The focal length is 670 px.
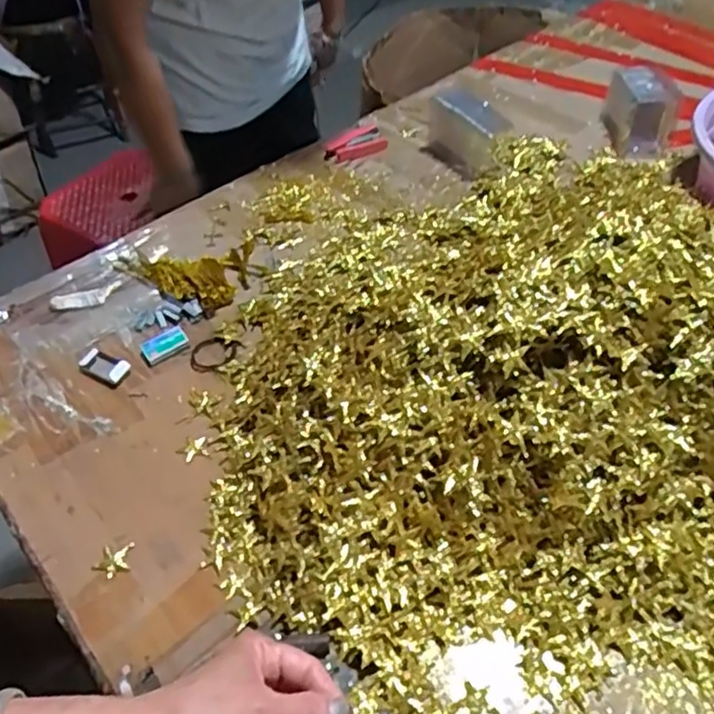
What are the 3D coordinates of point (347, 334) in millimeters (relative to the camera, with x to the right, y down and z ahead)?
(-9, -22, 654)

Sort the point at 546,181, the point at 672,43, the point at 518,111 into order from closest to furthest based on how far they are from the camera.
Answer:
the point at 546,181
the point at 518,111
the point at 672,43

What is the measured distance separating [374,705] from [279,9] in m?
0.924

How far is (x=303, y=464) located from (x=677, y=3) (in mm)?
1345

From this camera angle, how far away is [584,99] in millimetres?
1146

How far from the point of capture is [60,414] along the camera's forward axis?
2.502 feet

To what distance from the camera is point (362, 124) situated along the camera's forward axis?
1.063m

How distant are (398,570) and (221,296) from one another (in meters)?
0.419

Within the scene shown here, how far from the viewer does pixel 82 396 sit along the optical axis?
77.7 centimetres

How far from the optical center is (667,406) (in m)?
0.593

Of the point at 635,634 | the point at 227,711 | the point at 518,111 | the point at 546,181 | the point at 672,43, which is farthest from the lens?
the point at 672,43

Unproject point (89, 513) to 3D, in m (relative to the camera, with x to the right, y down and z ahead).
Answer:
(-0.272, 0.159, 0.682)

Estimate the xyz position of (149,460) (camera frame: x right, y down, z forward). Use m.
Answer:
(-0.222, 0.111, 0.719)

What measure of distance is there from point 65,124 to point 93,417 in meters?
2.127

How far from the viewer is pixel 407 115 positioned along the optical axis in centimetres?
112.3

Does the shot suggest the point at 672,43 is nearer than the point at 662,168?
No

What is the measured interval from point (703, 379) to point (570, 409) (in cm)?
12.1

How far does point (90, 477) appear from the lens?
0.709 metres

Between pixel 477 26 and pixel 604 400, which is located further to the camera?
pixel 477 26

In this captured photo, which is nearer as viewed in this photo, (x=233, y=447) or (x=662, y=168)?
(x=233, y=447)

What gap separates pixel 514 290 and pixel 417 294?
90mm

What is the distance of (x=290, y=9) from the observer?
3.363 feet

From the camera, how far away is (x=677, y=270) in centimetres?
62.6
